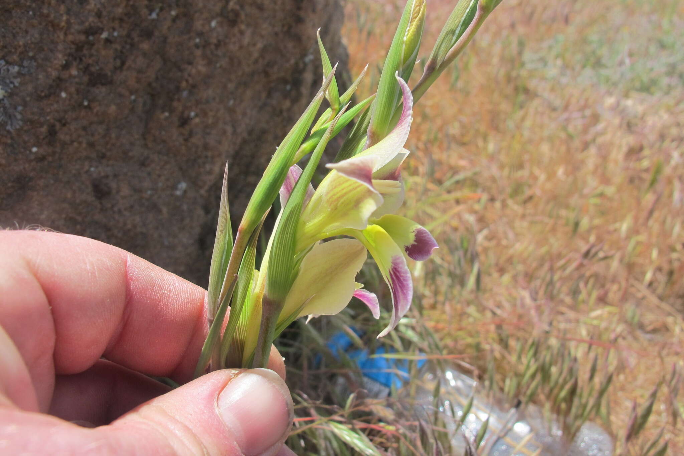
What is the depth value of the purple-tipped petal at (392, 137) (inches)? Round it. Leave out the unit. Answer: 6
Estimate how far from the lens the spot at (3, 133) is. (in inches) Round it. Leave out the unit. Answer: 8
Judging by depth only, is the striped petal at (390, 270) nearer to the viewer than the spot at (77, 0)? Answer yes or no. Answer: Yes.
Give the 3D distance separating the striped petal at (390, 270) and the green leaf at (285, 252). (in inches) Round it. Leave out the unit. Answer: 1
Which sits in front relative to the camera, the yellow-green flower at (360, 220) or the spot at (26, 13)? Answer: yellow-green flower at (360, 220)
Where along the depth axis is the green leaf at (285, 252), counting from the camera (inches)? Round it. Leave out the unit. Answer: 6
